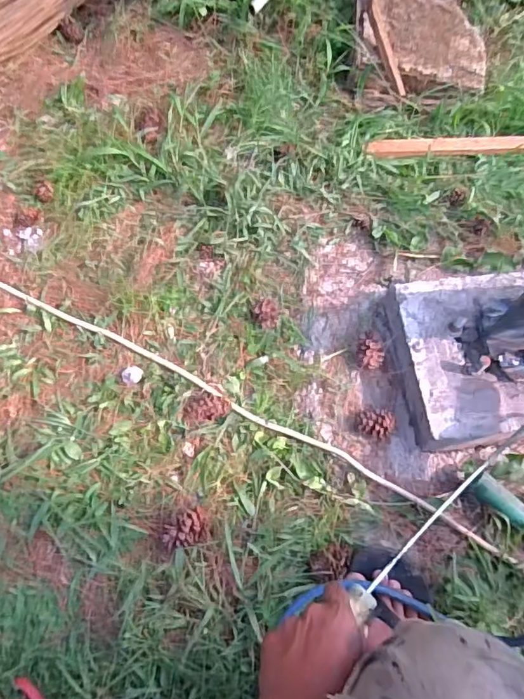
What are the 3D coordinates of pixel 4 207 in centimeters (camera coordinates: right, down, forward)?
(-44.8, -24.7, 87.9)

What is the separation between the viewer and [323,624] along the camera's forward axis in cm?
43.5

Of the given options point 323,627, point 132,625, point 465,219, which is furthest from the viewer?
point 465,219

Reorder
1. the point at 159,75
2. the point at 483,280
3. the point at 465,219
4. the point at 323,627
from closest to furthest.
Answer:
the point at 323,627 < the point at 483,280 < the point at 465,219 < the point at 159,75

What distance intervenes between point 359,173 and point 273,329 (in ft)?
1.147

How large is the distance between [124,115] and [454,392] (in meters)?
0.747

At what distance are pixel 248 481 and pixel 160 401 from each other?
175mm

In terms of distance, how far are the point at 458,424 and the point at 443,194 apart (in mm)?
435

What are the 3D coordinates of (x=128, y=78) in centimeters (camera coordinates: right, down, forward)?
(-26.5, -53.8, 100.3)

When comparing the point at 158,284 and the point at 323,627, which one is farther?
the point at 158,284

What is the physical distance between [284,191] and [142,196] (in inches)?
9.92

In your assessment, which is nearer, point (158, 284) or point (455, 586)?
point (455, 586)

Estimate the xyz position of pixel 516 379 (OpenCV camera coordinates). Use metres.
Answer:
(0.363, 0.043, 0.718)

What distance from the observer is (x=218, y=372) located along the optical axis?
772 mm

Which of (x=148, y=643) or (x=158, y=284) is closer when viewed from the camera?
(x=148, y=643)

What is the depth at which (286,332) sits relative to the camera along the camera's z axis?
0.807m

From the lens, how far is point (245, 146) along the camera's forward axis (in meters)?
0.938

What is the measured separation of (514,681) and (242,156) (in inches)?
34.76

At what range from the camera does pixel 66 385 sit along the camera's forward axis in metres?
0.753

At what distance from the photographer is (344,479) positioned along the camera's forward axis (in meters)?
0.706

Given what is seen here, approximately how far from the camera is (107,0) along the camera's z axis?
110.7 cm

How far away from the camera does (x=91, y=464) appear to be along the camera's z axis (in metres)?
0.706

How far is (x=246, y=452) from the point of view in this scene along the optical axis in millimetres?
723
